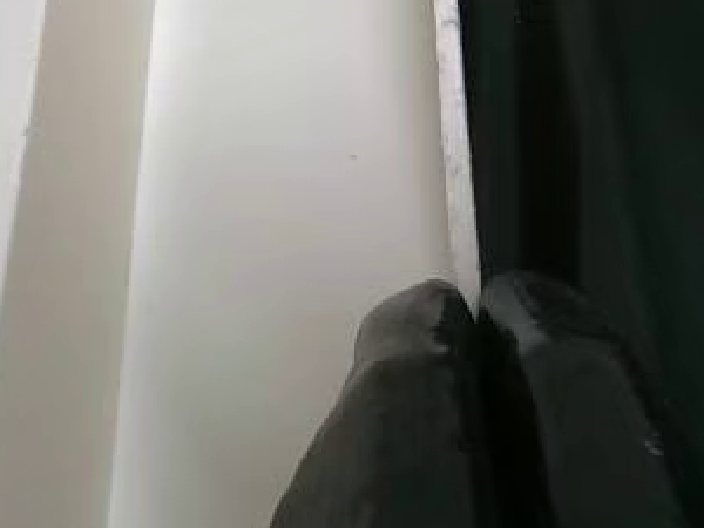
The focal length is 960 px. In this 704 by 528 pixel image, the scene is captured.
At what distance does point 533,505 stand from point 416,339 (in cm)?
1.9

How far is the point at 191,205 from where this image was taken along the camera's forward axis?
6.43 inches

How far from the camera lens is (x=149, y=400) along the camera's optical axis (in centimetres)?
14.6

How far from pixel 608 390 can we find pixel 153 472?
0.087 meters

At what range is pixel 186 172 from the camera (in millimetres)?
167

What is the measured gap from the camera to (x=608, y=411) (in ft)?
0.217

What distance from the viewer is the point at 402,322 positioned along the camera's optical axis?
0.085 metres

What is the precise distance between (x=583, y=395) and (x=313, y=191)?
9.4 centimetres

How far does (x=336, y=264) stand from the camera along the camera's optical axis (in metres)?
0.149

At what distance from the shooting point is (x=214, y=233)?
15.8cm

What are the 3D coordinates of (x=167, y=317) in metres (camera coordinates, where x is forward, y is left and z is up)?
(0.153, 0.029, -0.009)

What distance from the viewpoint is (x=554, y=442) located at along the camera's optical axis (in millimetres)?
65

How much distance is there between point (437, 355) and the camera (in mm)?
74

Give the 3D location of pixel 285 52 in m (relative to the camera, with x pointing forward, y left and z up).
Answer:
(0.173, 0.012, 0.039)

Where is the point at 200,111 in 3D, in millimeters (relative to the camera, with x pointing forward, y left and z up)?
(173, 27, 28)
